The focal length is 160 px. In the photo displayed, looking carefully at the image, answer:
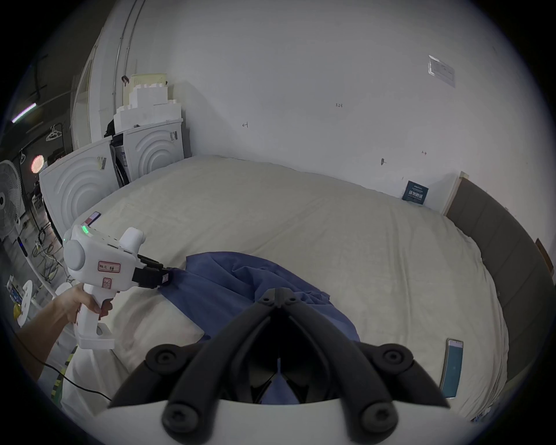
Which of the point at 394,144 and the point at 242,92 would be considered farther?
the point at 242,92

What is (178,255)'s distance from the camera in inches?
14.56

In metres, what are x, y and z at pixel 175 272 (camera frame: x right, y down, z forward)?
(-0.225, 0.108, 0.305)

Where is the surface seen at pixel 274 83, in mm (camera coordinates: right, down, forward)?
(-25, -925, 837)

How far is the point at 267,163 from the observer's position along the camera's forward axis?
1.058 metres

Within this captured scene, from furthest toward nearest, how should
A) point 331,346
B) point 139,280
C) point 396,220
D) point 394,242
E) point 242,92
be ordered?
point 242,92
point 396,220
point 394,242
point 139,280
point 331,346

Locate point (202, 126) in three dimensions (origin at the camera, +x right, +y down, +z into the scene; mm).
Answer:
(-655, -841, 1181)

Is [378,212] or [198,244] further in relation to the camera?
[378,212]

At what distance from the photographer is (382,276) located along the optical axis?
35.8cm

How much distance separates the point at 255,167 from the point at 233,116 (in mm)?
522

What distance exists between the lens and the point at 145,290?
0.272 meters

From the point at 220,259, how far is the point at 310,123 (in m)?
0.969

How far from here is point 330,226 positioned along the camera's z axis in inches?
20.41

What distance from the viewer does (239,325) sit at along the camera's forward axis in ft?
0.221

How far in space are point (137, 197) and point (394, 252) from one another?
108.1cm

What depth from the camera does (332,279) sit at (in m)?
0.354

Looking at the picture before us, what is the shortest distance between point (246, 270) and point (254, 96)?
115.7 centimetres

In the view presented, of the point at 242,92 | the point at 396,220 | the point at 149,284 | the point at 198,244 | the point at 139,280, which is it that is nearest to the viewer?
the point at 139,280

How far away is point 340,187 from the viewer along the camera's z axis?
2.728 ft

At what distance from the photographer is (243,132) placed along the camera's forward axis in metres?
1.103

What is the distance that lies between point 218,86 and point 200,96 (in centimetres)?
20.8

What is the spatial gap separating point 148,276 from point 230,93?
4.275ft

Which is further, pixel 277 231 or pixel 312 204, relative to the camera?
pixel 312 204
